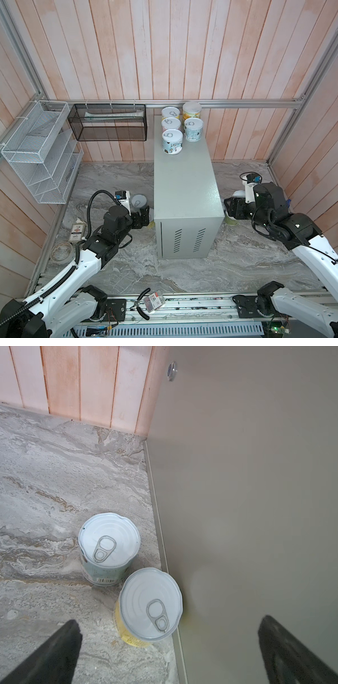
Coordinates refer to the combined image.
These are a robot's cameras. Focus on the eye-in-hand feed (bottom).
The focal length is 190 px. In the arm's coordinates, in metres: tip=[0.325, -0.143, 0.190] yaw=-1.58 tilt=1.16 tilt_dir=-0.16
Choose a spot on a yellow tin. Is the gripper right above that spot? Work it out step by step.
Yellow tin: at (150, 603)
Spot straight below the gripper: (119, 660)
Gap right in the picture ≈ 0.020 m
Gap up in the picture ≈ 0.046 m
Picture right, in the arm's axes = (cos(yaw), sin(yaw)) = (cos(-1.58), sin(-1.58)) = (-0.009, -1.000)
Picture up, in the arm's axes = (-sin(yaw), cos(yaw)) = (1.000, -0.009)
Move = gap right × picture right + gap up × picture up = 0.020 × (-0.009, -1.000) + 0.046 × (1.000, -0.009) = (0.046, -0.020) m
New position = tip + move = (0.325, -0.143) + (0.046, -0.020) = (0.371, -0.163) m
Length of the move = √(0.046² + (-0.020)²) = 0.050 m
Lined up (within 0.02 m)? 0.050 ≥ 0.02, so no
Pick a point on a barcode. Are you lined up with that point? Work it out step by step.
Barcode: at (107, 580)
Spot straight below the gripper: (119, 660)
Gap right in the picture ≈ -0.031 m
Gap up in the picture ≈ 0.080 m
Picture right, in the arm's axes = (cos(yaw), sin(yaw)) = (cos(-1.58), sin(-1.58)) = (-0.009, -1.000)
Picture up, in the arm's axes = (-sin(yaw), cos(yaw)) = (1.000, -0.009)
Move = gap right × picture right + gap up × picture up = -0.031 × (-0.009, -1.000) + 0.080 × (1.000, -0.009) = (0.080, 0.030) m
New position = tip + move = (0.325, -0.143) + (0.080, 0.030) = (0.405, -0.113) m
Length of the move = √(0.080² + 0.030²) = 0.085 m
Lined up (within 0.02 m)? 0.085 ≥ 0.02, so no
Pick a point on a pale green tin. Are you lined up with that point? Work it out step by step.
Pale green tin: at (109, 544)
Spot straight below the gripper: (119, 660)
Gap right in the picture ≈ -0.037 m
Gap up in the picture ≈ 0.106 m
Picture right, in the arm's axes = (cos(yaw), sin(yaw)) = (cos(-1.58), sin(-1.58)) = (-0.009, -1.000)
Picture up, in the arm's axes = (-sin(yaw), cos(yaw)) = (1.000, -0.009)
Move = gap right × picture right + gap up × picture up = -0.037 × (-0.009, -1.000) + 0.106 × (1.000, -0.009) = (0.106, 0.036) m
New position = tip + move = (0.325, -0.143) + (0.106, 0.036) = (0.431, -0.107) m
Length of the move = √(0.106² + 0.036²) = 0.112 m
Lined up (within 0.02 m)? 0.112 ≥ 0.02, so no
